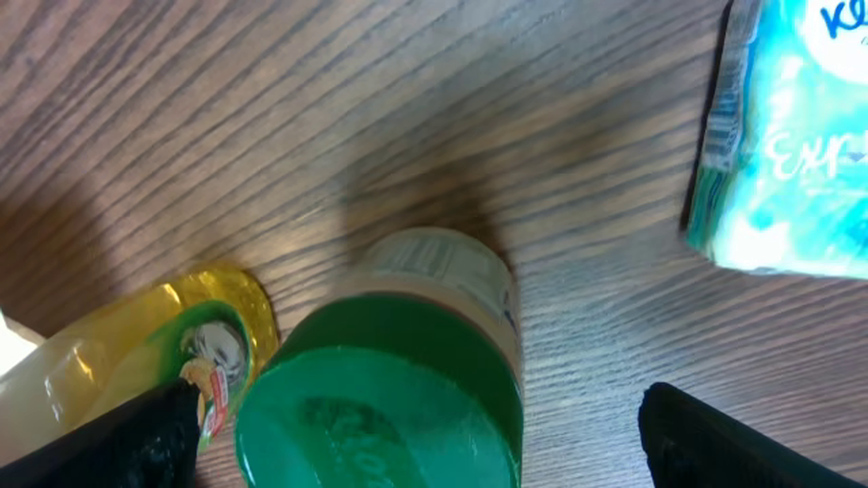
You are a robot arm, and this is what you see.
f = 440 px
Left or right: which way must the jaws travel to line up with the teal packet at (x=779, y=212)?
Right.
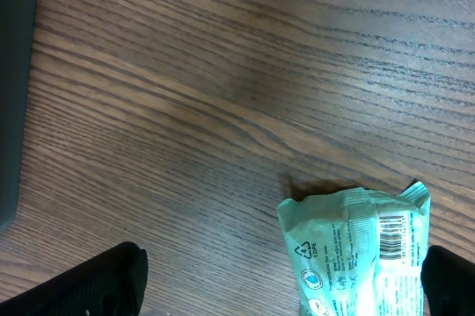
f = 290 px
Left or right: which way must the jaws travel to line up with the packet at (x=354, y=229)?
Right.
